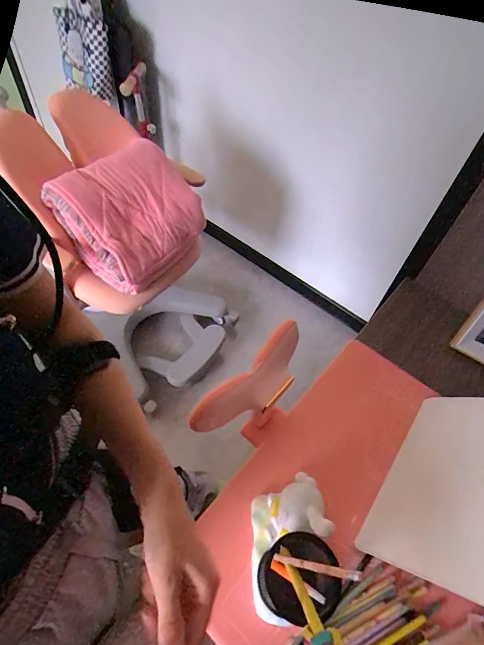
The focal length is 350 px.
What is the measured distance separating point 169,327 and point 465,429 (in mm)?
1207

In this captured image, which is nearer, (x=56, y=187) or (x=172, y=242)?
(x=56, y=187)

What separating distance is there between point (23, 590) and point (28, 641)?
0.143ft

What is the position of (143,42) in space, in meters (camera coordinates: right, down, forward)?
(-0.375, -1.071, 1.352)

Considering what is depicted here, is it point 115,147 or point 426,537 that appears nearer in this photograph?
point 426,537

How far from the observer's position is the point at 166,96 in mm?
1506

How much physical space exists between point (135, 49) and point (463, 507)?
163.4 centimetres

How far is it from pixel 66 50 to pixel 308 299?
4.554ft

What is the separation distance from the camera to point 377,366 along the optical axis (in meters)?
0.626

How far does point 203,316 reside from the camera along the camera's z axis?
1.527m

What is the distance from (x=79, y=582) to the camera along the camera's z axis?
1.116 ft

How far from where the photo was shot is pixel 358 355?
2.120 feet

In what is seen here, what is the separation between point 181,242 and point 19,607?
84.0cm

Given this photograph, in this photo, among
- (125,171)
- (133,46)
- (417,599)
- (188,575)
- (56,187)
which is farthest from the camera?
(133,46)

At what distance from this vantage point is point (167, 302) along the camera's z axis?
154.4cm

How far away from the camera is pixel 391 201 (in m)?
0.953

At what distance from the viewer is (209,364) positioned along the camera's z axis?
1.538 metres

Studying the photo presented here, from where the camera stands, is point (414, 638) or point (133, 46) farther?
point (133, 46)

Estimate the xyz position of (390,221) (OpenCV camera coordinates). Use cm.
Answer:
(44.2, -30.0, 105.2)

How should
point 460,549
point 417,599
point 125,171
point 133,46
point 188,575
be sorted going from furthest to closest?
point 133,46, point 125,171, point 417,599, point 460,549, point 188,575

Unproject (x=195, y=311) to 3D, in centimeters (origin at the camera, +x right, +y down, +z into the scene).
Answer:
(-20.2, -4.7, 153.1)

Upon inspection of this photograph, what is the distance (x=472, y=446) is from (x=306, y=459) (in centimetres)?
23.8

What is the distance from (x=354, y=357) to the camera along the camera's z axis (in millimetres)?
648
